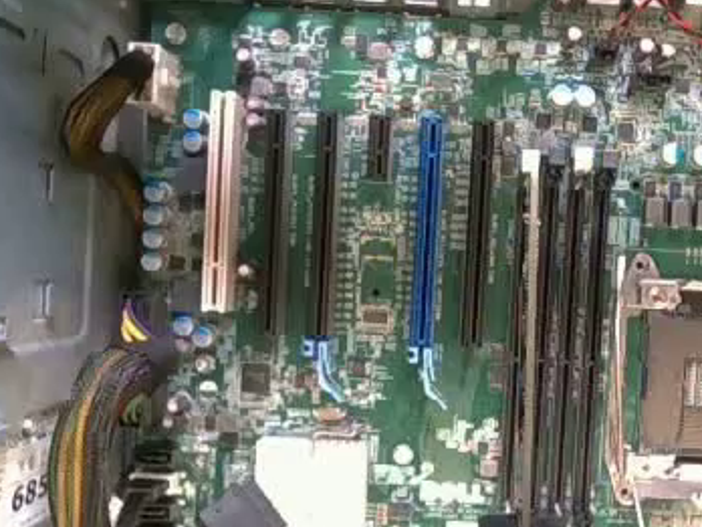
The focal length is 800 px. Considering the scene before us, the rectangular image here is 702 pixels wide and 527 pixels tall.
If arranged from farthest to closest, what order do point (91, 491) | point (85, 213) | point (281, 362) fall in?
point (281, 362)
point (85, 213)
point (91, 491)

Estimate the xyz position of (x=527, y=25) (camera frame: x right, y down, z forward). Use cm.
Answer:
(7.1, -9.5, 31.6)

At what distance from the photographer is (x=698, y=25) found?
302 millimetres

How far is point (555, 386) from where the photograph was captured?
31.0 centimetres

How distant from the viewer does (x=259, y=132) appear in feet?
1.06

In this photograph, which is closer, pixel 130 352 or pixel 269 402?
pixel 130 352

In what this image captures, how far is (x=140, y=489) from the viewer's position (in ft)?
1.01

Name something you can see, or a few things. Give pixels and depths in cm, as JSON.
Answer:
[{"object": "processor socket", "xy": [700, 362], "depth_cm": 30.4}]

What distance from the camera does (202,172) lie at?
1.059 feet

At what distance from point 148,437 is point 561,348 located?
170 millimetres

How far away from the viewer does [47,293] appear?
0.28 meters

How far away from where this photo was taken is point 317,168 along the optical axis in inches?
12.38

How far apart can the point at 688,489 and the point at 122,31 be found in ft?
0.94

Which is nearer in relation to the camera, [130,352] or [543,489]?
[130,352]

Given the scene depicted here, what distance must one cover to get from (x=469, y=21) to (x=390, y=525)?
205 mm

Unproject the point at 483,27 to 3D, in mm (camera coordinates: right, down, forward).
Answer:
(53, -94, 318)

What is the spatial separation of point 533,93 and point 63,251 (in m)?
0.18

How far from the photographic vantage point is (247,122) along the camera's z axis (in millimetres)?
317
